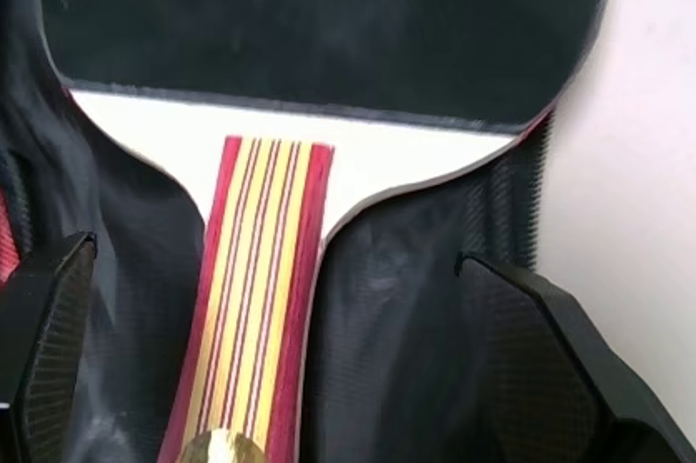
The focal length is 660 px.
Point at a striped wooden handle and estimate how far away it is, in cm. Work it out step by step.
Pixel: (235, 420)
Edges: (184, 363), (298, 390)
Size in pixels = √((298 - 184)² + (390 - 363)²) = 117 px
Actual size ≈ 2.7 cm
Distance = focal length · actual size / size in pixels = 660 · 2.7 / 117 = 15.2 cm
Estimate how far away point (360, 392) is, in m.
0.158
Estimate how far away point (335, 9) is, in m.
0.169
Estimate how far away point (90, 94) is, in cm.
16.7
